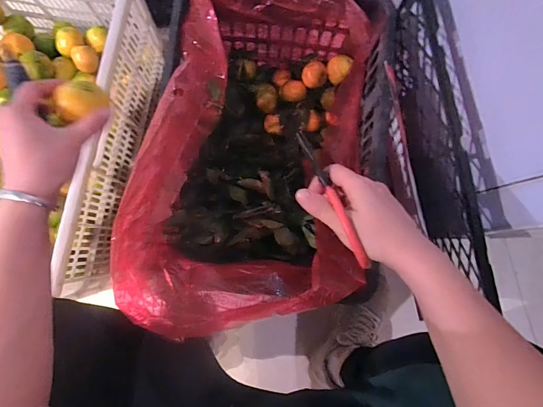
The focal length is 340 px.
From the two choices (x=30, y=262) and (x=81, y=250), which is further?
(x=81, y=250)

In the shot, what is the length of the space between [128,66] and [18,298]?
0.47m

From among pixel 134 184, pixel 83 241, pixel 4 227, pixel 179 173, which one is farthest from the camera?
pixel 83 241

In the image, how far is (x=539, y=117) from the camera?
414 millimetres

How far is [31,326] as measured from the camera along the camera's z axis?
0.914 feet

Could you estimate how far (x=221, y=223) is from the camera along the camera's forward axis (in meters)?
0.64

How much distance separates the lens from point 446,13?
0.52 metres

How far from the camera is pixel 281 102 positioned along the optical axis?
743 millimetres

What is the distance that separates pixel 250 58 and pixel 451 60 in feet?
1.31

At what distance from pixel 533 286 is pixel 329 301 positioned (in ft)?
2.13

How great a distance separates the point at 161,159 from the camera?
451 millimetres

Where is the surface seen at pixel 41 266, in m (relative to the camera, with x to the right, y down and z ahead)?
(-0.208, 0.057, 0.294)

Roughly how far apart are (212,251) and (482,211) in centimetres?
44.3

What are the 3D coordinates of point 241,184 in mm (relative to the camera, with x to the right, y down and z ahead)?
(-60, -38, 665)

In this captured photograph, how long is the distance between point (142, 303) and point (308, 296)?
20.5 centimetres

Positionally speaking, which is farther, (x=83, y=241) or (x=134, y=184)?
(x=83, y=241)

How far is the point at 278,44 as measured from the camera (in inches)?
28.00

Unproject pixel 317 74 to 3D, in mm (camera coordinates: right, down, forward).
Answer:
(92, -268, 714)

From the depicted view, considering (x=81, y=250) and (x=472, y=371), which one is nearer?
(x=472, y=371)

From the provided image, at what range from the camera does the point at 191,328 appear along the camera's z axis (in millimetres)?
413

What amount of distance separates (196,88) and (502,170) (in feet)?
1.41

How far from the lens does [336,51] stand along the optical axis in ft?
2.32

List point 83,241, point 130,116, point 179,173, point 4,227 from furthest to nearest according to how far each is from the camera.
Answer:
point 130,116 > point 83,241 > point 179,173 > point 4,227
